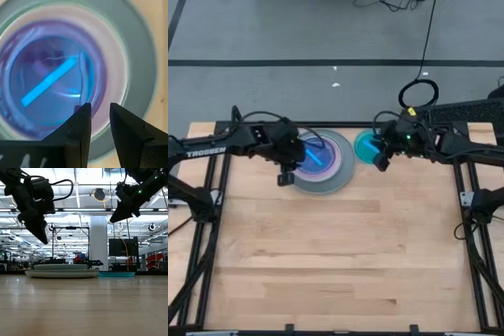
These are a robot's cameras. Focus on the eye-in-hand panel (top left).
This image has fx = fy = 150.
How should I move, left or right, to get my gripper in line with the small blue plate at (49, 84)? Left.
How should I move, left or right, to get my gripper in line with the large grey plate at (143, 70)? Right.
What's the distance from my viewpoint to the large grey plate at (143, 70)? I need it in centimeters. 20.1 cm.
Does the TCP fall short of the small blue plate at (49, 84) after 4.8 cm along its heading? Yes.
